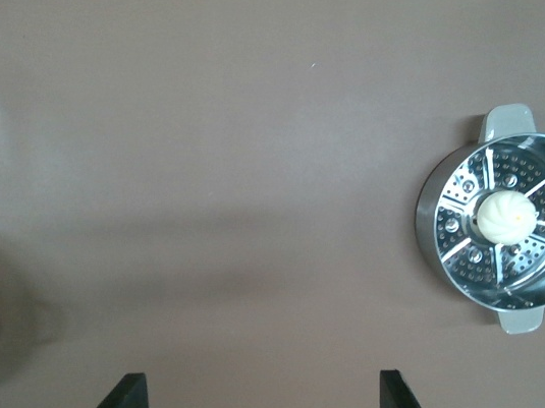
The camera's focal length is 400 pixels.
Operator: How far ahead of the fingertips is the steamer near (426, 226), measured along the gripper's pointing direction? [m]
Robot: 0.383 m
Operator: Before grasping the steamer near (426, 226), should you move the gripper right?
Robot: yes
